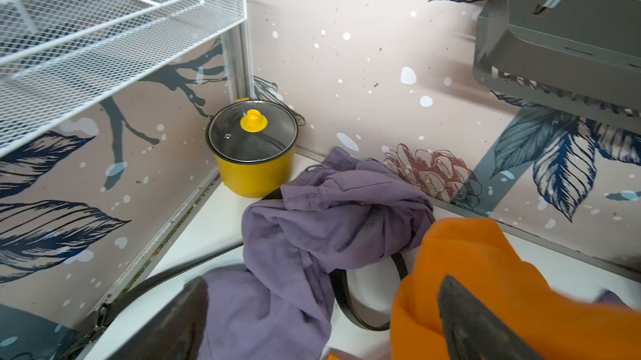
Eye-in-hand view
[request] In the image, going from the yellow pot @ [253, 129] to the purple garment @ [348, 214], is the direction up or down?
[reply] Down
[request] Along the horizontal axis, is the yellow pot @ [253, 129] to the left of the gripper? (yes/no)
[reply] Yes
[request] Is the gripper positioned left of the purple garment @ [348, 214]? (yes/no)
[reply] Yes
